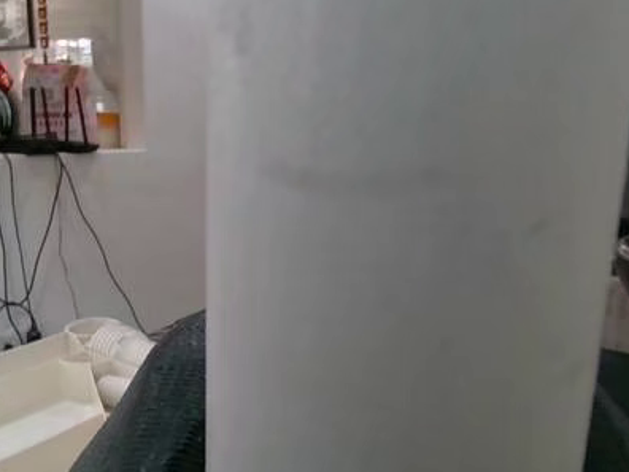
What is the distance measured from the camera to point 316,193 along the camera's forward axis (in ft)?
0.182

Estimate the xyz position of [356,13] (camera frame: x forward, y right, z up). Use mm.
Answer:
(52, 3, 18)

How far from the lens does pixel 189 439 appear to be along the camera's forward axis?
0.061 meters

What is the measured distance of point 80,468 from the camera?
0.201ft

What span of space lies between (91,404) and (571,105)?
0.468 metres

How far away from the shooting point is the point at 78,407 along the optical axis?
18.31 inches

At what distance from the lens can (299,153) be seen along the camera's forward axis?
0.055 metres

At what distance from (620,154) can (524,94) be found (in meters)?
0.013

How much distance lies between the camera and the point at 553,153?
0.056 m

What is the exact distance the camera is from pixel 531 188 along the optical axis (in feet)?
0.185

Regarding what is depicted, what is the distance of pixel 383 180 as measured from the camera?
54 mm

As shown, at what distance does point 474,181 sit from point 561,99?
0.033 feet

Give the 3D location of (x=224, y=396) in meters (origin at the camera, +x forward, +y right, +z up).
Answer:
(0.056, -0.008, -0.014)

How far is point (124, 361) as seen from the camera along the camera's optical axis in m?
0.509

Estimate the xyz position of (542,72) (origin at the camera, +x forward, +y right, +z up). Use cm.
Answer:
(5.4, 1.9, 1.3)
